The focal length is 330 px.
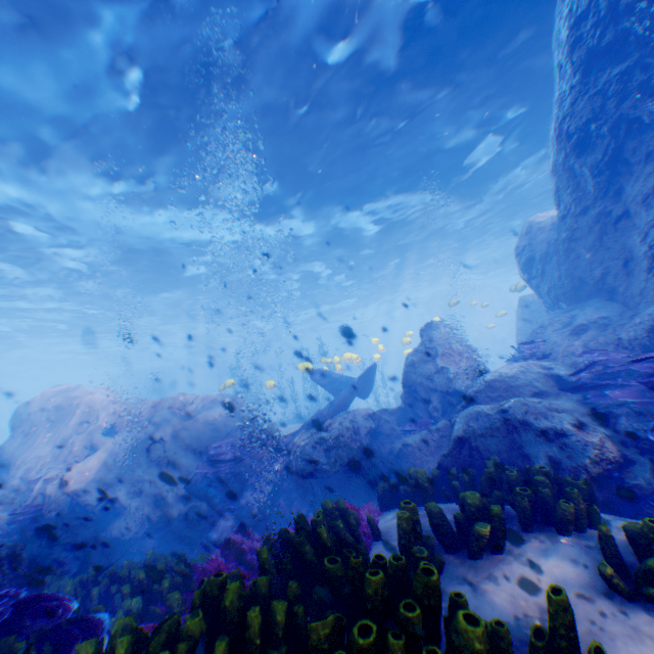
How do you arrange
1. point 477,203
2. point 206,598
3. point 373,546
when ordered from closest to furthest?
point 206,598 → point 373,546 → point 477,203

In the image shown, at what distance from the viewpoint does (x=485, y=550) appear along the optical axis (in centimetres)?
352

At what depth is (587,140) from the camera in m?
8.01

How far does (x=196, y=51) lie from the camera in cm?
861

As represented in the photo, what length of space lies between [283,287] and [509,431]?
84.8ft

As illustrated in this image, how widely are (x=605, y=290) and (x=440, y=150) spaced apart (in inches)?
348

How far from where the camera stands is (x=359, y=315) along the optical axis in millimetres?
49875

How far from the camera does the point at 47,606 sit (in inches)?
118

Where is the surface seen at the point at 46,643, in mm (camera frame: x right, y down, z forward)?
(-2547, 2871, 2969)

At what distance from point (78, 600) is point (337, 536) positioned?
3.73 m

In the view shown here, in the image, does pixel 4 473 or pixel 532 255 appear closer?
pixel 532 255

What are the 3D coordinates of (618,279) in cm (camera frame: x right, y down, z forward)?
(775, -126, 869)

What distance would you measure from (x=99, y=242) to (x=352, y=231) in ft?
46.1

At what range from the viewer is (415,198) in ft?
59.3

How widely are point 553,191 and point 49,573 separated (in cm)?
1548

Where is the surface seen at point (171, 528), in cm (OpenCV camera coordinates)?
(-470, 609, 987)

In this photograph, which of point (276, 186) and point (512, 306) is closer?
point (276, 186)

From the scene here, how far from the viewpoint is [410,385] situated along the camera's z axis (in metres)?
11.6

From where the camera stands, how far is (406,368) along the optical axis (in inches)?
448

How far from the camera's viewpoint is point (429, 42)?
9430 millimetres

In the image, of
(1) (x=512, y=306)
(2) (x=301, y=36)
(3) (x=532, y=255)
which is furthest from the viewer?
(1) (x=512, y=306)

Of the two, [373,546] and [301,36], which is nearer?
[373,546]

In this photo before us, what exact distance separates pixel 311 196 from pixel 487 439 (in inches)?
545
